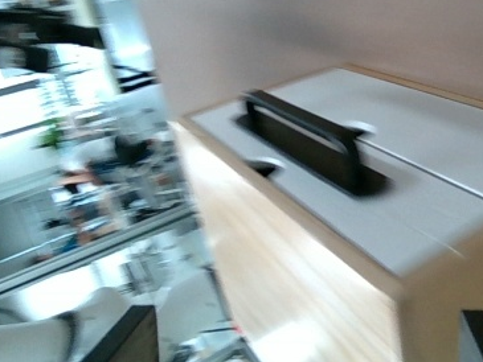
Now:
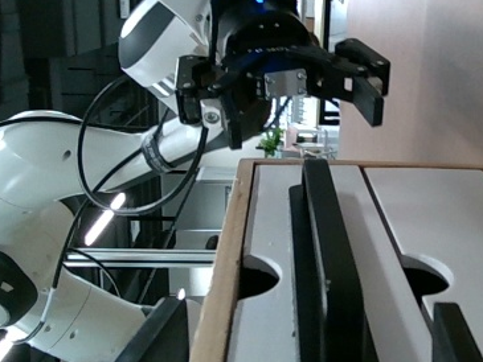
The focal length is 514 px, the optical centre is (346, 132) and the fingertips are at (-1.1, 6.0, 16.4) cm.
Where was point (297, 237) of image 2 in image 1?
[271, 139]
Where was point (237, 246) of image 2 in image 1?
[234, 157]
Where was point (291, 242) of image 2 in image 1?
[268, 144]
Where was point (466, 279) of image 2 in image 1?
[382, 125]
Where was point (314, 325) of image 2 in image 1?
[332, 165]
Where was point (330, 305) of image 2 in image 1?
[346, 146]
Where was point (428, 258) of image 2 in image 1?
[353, 123]
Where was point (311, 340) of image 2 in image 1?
[335, 172]
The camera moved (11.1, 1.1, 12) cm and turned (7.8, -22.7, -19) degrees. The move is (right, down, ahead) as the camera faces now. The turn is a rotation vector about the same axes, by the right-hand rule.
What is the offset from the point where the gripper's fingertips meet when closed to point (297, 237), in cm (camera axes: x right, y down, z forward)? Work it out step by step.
Match in image 1: (271, 139)
Lens distortion: small
Without the rotation = (271, 139) rotated by (-7.8, 22.7, 19) degrees = (464, 219)
Parallax in x = 464 - 297 = 167 px
Pixels from centre = 464 - 346 = 118 px
Depth = (focal length × move right - pixels from centre × move ahead) / parallax = (514 × 11.1 - 118 × 12) / 167 = (5705.4 - 1416) / 167 = 4289.4 / 167 = 25.7 cm
Right of the camera = (x - centre x) × depth / focal length = (297 - 346) × 25.7 / 514 = -2.4 cm
Down from the camera = (y - centre y) × depth / focal length = (237 - 132) × 25.7 / 514 = 5.2 cm
Offset = (right, down, depth) - fingertips = (-2.4, 5.2, 25.7) - (-1.1, 6.0, 16.4) = (-1.3, -0.8, 9.3) cm
Is that point where the fingertips would close? no
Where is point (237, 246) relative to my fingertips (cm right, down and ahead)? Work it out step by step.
Match in image 1: (234, 157)
Lens distortion: small
Without the rotation = (234, 157) rotated by (-7.8, 22.7, 19) degrees = (423, 223)
Parallax in x = 423 - 237 = 186 px
Pixels from centre = 423 - 346 = 77 px
Depth = (focal length × move right - pixels from centre × move ahead) / parallax = (514 × 11.1 - 77 × 12) / 186 = (5705.4 - 924) / 186 = 4781.4 / 186 = 25.7 cm
Right of the camera = (x - centre x) × depth / focal length = (237 - 346) × 25.7 / 514 = -5.4 cm
Down from the camera = (y - centre y) × depth / focal length = (246 - 132) × 25.7 / 514 = 5.7 cm
Offset = (right, down, depth) - fingertips = (-5.4, 5.7, 25.7) - (-1.1, 6.0, 16.4) = (-4.3, -0.3, 9.3) cm
Is that point where the fingertips would close? no
